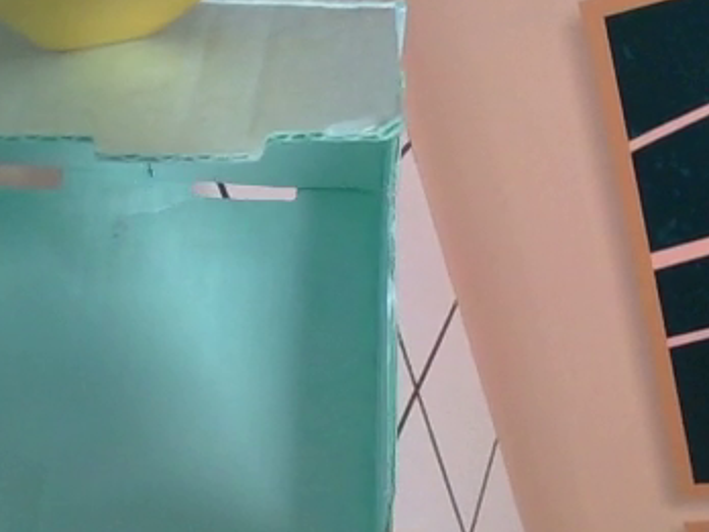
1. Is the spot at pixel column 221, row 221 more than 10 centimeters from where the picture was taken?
Yes.
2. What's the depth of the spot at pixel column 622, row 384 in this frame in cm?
51.1 centimeters from the camera.
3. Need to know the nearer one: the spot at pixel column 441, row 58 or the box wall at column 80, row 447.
The box wall at column 80, row 447 is closer.
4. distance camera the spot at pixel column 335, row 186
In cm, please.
It's roughly 15.6 centimeters from the lens.
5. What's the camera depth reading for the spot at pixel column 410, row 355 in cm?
40.1 centimeters, roughly.
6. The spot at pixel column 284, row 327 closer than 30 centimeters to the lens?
Yes.
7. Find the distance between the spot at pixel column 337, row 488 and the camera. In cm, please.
Depth: 13.9 centimeters.
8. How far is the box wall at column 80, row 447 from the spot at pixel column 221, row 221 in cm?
Close to 4.9 centimeters.
